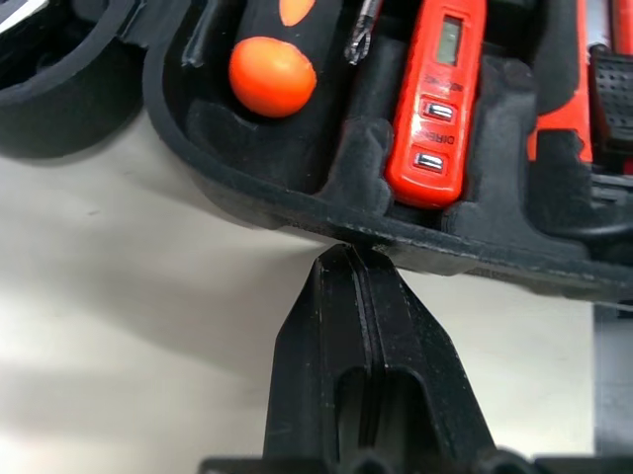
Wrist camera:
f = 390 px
[request] How far is the spot at pixel 301,172 from me, looking through this camera in cm? Reply in plain English.
[reply] In this image, the depth of the spot at pixel 301,172 is roughly 10.3 centimeters.
[request] In terms of distance to the camera, which is greater: the spot at pixel 187,124 or the spot at pixel 493,45? Reply in plain English.
[reply] Looking at the spot at pixel 187,124 and the spot at pixel 493,45, the one further back is the spot at pixel 493,45.
[request] Quick check: how far is the spot at pixel 493,45 from the spot at pixel 108,52 in cm? Reply in plain English.
[reply] The segment joining the spot at pixel 493,45 and the spot at pixel 108,52 has a length of 10.9 centimeters.
[request] How much distance separates the camera from the spot at pixel 169,358 in cm? Reply in plain English.
[reply] Looking through the camera, the spot at pixel 169,358 is about 9.4 centimeters away.
[request] Estimate depth: the spot at pixel 108,52. I need it in cm. Reply in plain English.
[reply] The spot at pixel 108,52 lies at roughly 9.5 centimeters from the camera.
